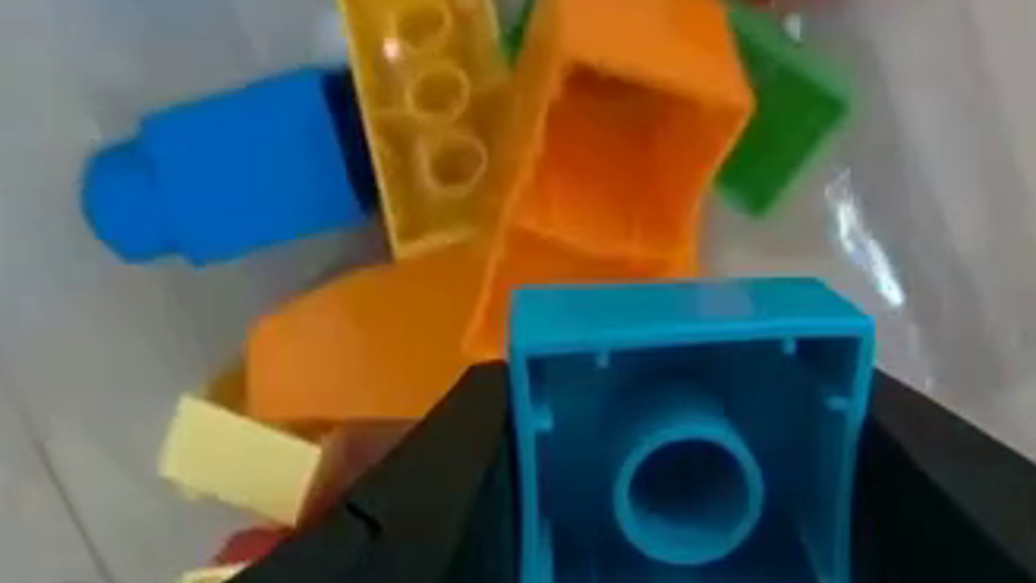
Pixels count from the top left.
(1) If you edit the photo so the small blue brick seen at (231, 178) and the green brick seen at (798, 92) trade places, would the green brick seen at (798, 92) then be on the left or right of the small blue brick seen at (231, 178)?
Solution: Left
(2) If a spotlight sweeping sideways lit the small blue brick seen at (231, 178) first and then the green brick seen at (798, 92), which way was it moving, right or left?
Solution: Right
